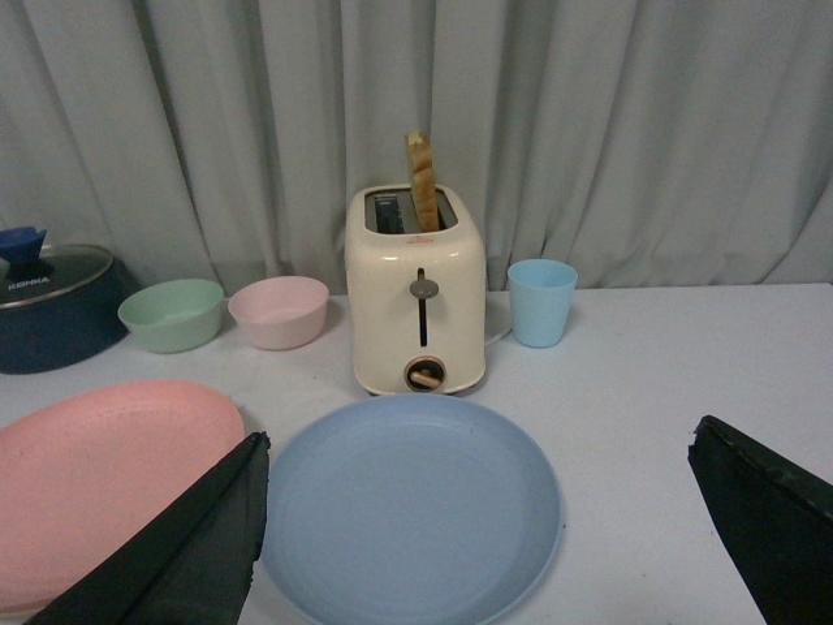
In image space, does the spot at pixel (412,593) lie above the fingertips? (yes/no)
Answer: No.
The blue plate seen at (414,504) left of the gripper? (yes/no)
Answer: Yes
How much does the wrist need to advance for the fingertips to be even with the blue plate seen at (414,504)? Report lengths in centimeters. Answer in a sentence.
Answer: Looking down the gripper's axis, the fingertips are behind the blue plate seen at (414,504) by 20.3 cm.
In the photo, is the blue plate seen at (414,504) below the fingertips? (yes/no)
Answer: Yes.
